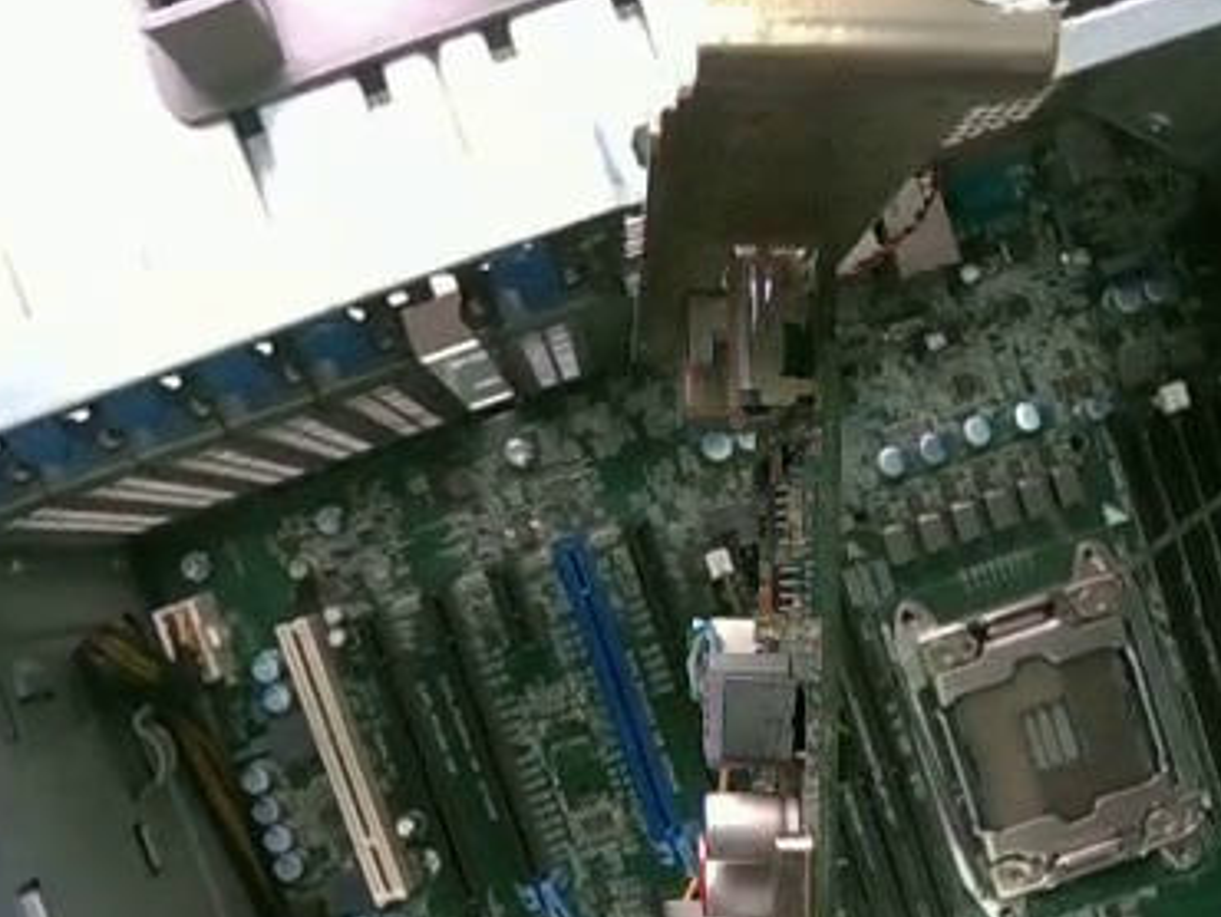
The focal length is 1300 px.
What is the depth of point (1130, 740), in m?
0.383
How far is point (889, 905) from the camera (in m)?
0.385
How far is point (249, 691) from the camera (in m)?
0.382
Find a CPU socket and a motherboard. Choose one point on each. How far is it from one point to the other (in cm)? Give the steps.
CPU socket: at (1054, 757), depth ~ 38.4 cm
Motherboard: at (1113, 803), depth ~ 38.2 cm
Gap across the image ~ 2.2 cm
Depth gap = 38.4 - 38.2 = 0.2 cm
Distance = sqrt(gap across the image**2 + depth gap**2) = sqrt(2.2**2 + 0.2**2) = 2.2 cm
